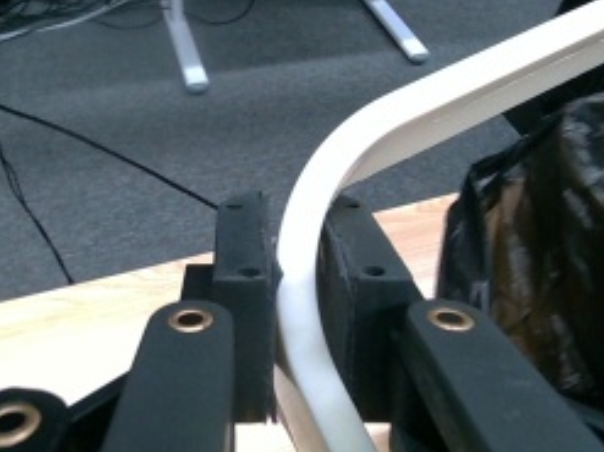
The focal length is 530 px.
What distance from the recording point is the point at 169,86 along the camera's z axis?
1559mm

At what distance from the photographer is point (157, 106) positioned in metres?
1.503

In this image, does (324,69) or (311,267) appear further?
(324,69)

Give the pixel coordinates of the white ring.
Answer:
(399,145)

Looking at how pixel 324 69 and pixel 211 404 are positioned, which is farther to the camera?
pixel 324 69

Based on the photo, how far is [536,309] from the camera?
0.697 feet

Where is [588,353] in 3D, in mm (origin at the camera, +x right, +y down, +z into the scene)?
(99, 44, 201)

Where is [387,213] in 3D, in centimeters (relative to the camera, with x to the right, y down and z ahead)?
(8.5, -1.3, 55.6)

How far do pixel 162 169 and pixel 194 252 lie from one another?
278 millimetres

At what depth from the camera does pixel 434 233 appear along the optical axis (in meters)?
0.549

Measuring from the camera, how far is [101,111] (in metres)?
1.460

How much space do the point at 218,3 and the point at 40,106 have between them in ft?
2.518

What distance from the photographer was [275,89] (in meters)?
1.613

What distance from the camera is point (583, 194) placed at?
7.54 inches

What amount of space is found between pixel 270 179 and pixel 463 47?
949mm

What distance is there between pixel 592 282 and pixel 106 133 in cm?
140.3

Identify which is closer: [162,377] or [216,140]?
[162,377]

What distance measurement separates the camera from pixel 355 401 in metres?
0.085
